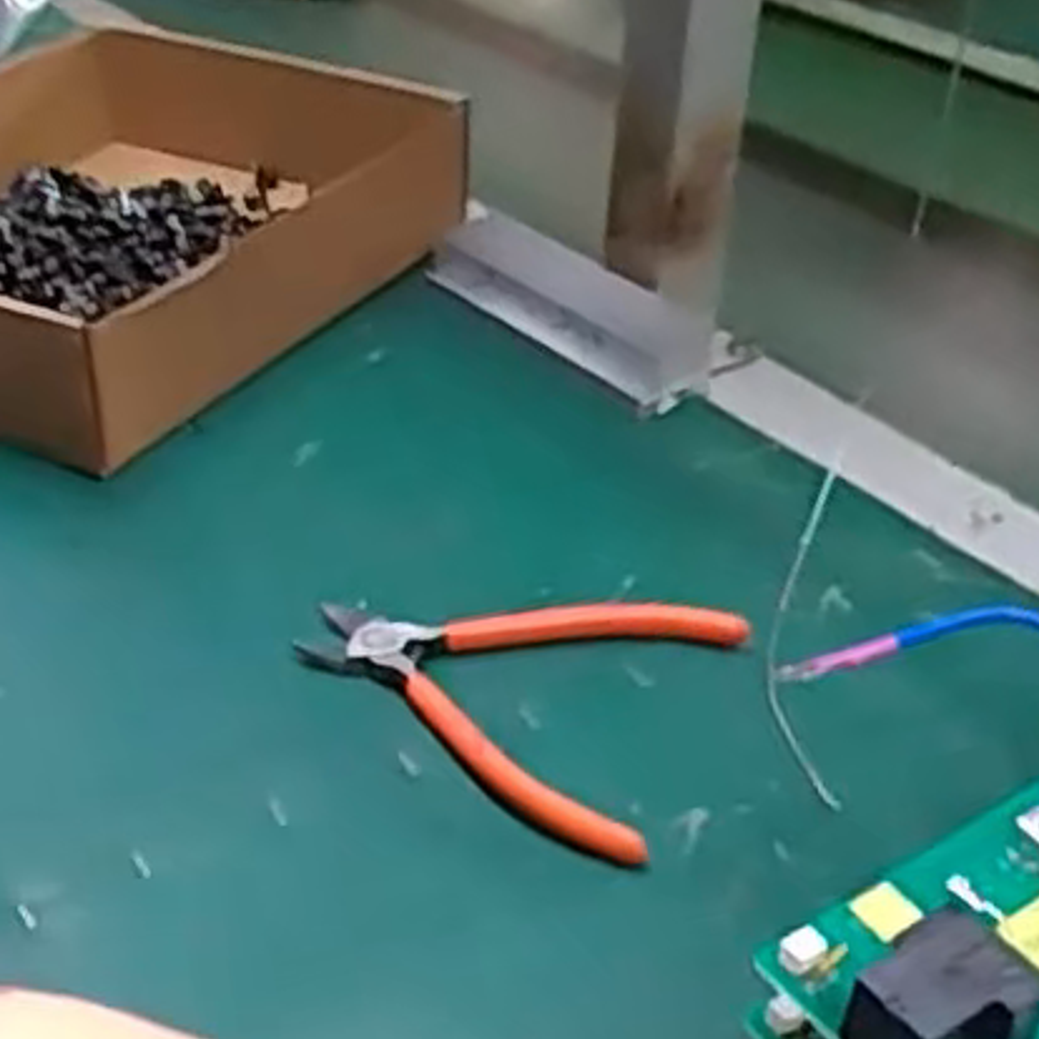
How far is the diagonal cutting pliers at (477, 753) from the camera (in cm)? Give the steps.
Edges: (293, 645), (747, 642)
Real size parallel to the image plane ~ 15.2 cm
Apparent size = sqrt((747 - 293)**2 + (645 - 642)**2) = 454 px
Focal length ~ 1590 px
Depth = focal length * real size / apparent size = 1590 * 15.2 / 454 = 53.2 cm
